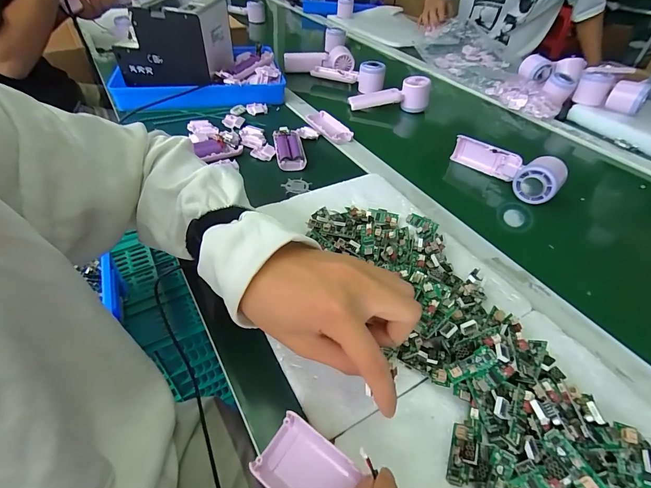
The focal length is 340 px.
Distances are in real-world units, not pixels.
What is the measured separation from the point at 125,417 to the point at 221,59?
0.620 metres

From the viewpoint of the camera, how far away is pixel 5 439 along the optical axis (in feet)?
0.633

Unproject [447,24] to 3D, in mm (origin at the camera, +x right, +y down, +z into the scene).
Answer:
(329, -594, 913)

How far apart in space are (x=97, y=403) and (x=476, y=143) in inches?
22.90

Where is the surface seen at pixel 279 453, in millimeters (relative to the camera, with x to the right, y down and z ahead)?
(-31, 141, 225)

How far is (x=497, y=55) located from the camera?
0.940 meters

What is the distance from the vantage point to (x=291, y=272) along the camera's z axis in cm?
22.2

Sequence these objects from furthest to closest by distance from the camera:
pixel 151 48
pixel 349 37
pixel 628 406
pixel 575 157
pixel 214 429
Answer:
pixel 349 37 > pixel 575 157 > pixel 151 48 > pixel 214 429 > pixel 628 406

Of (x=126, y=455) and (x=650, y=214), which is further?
(x=650, y=214)

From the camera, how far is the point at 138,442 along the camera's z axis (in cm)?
30.0

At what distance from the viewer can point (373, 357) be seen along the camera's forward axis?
206 mm

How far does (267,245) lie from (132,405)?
218 millimetres

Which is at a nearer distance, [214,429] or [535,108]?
[214,429]

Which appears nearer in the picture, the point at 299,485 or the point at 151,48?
the point at 299,485

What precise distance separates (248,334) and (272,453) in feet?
0.458

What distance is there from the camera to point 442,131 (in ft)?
3.842

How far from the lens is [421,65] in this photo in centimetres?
92.1

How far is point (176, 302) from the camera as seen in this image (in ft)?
2.388

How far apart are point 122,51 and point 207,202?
1.693 ft

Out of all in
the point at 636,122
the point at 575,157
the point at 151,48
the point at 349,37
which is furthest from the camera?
the point at 349,37

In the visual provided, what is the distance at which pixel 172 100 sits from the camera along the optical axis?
24.35 inches

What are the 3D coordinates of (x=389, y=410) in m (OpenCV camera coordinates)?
(0.042, 0.111, 0.223)

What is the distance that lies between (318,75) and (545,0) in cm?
86.6
